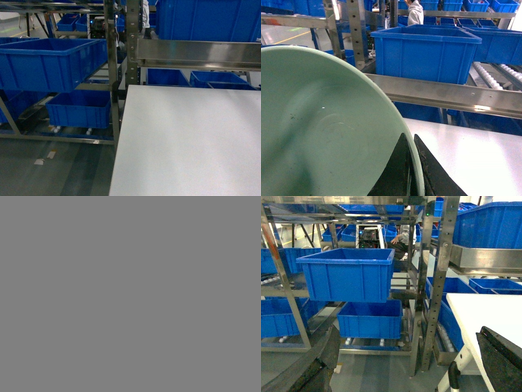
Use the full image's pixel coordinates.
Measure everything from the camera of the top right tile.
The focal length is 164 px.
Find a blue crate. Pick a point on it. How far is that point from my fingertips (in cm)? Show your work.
Where the fingertips would meet: at (409, 138), depth: about 10.1 cm
Blue crate: at (424, 50), depth: about 55.3 cm
Forward = object depth - fingertip depth = 55.3 - 10.1 = 45.2 cm
Right of the fingertips: about 9.2 cm
Down from the fingertips: about -19.6 cm
Straight-line distance = sqrt(forward^2 + right^2 + down^2) = sqrt(45.2^2 + 9.2^2 + (-19.6)^2) = 50.1 cm
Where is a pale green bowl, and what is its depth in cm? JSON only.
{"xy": [322, 127], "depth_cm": 11.7}
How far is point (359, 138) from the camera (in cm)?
11.3
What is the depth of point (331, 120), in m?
0.116
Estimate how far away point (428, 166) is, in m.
0.071
